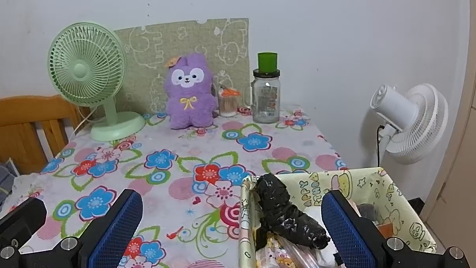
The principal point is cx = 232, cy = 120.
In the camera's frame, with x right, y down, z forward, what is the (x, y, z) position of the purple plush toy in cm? (-10.2, -5.3, 63.7)
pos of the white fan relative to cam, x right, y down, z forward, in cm (59.2, -3.0, 61.4)
